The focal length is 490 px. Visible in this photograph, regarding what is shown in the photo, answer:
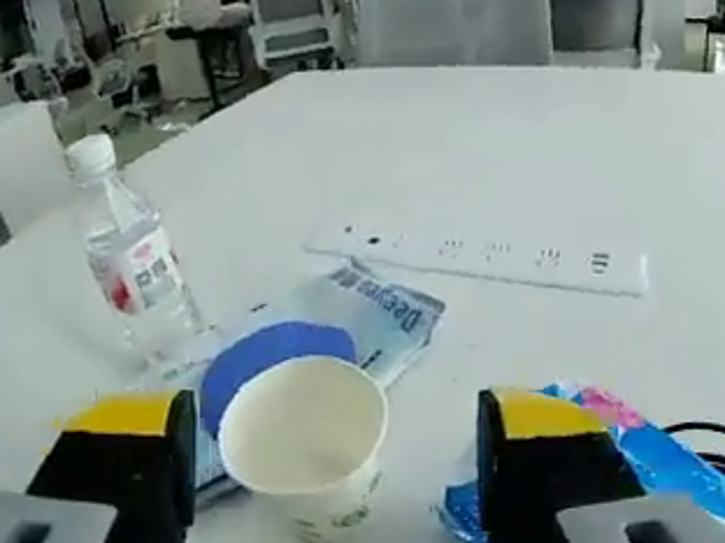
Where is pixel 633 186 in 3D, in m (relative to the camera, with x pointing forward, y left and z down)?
(0.460, -0.290, -0.077)

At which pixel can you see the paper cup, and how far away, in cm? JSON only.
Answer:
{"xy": [303, 442], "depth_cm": 21.5}

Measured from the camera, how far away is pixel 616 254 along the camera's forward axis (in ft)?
1.26

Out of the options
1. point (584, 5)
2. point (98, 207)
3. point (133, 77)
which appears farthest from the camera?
point (133, 77)

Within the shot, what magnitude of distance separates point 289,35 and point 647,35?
2012 mm

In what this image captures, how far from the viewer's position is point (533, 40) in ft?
3.14

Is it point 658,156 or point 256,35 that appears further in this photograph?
point 256,35

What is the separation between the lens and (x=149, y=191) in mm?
661

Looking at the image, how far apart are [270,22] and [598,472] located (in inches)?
116.63

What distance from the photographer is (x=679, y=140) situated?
52.5cm

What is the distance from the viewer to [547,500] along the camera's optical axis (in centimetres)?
7.2

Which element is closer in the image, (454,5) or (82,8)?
(454,5)

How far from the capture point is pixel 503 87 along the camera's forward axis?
79.3 centimetres

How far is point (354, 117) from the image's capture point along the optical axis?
0.78 metres

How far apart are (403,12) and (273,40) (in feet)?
6.04

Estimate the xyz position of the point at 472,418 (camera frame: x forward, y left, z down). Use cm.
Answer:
(28.9, -6.8, 9.3)

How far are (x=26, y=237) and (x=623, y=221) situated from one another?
0.76 metres

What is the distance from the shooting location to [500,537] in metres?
0.08
